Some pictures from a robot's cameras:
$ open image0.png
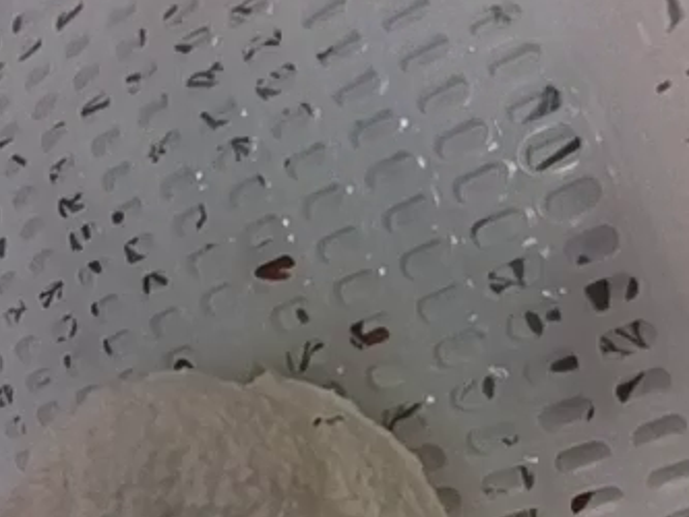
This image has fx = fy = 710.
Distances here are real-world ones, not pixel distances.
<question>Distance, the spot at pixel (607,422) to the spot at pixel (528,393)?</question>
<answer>Best guess: 1.7 cm.</answer>
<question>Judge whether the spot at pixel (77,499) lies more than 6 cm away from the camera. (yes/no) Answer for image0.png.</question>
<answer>Yes.</answer>
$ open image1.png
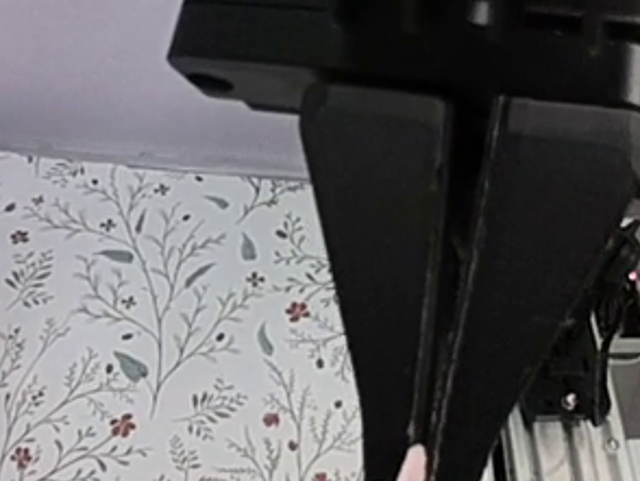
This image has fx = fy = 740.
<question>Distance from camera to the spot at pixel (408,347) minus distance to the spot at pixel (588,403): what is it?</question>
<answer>About -41.6 cm.</answer>
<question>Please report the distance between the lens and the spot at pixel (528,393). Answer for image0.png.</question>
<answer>Depth: 13.5 cm.</answer>
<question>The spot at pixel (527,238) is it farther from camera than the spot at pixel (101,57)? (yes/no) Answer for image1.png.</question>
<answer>No.</answer>
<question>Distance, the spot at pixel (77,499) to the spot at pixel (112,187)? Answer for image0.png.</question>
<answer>About 9.0 cm apart.</answer>
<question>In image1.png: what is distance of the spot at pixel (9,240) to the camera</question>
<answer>Roughly 60.4 cm.</answer>
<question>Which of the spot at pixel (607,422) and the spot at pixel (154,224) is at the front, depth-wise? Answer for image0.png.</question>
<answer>The spot at pixel (607,422) is the nearer one.</answer>
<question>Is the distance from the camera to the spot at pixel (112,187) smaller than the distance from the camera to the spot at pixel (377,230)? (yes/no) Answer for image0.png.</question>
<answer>No.</answer>
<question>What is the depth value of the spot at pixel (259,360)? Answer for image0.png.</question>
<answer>Maybe 15.6 cm.</answer>
